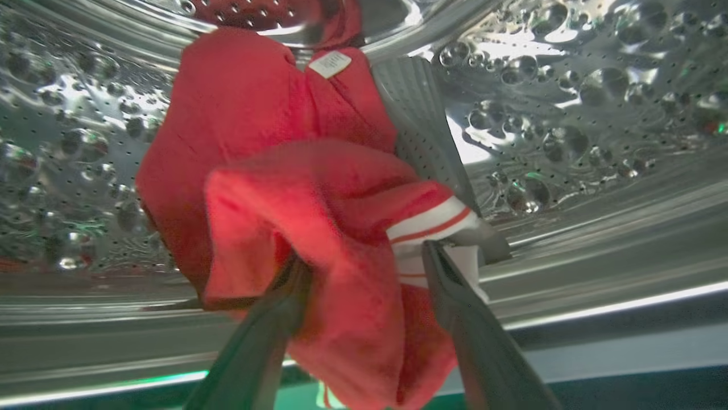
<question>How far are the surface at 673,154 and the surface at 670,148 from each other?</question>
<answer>About 5 millimetres</answer>
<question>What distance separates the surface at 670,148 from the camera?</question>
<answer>About 190 millimetres</answer>
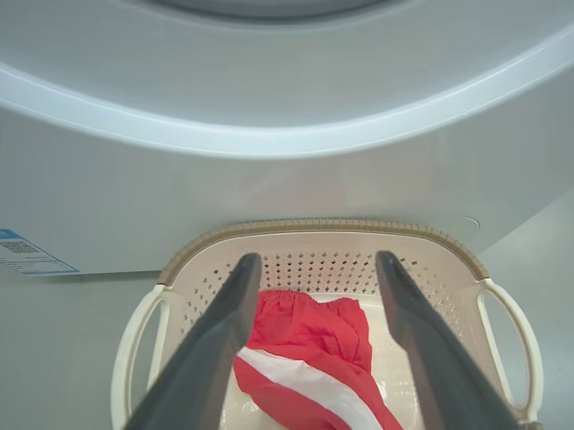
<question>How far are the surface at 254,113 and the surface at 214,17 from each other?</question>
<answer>About 46 millimetres</answer>
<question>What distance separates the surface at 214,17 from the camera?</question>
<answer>About 128 millimetres</answer>
